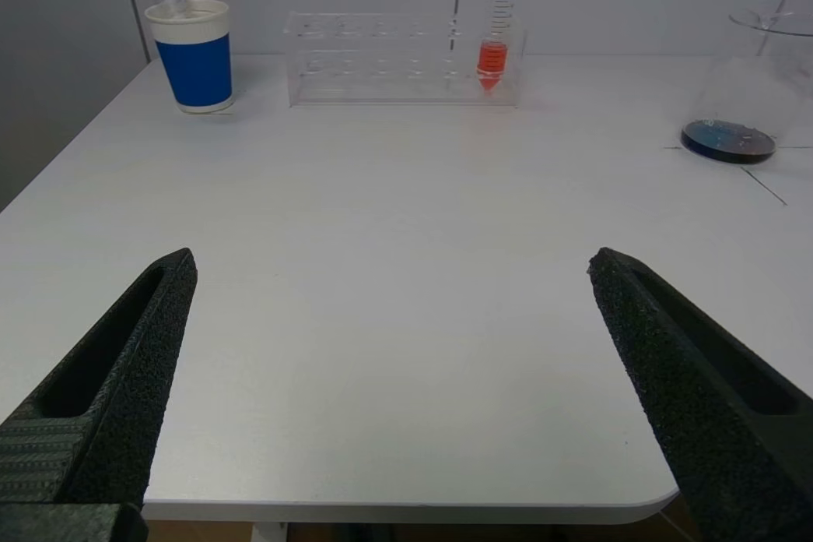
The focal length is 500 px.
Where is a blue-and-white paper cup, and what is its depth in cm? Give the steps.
Position in the image: (189, 59)
Edge pixels: (161, 57), (229, 54)
Size in the image = sqrt((229 - 161)^2 + (57 - 54)^2) = 68 px
True size: about 6.5 cm
Distance = focal length * true size / size in the image = 500 * 6.5 / 68 = 47.8 cm
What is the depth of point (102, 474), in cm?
7.4
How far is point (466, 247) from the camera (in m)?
0.343
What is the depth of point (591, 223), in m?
0.362
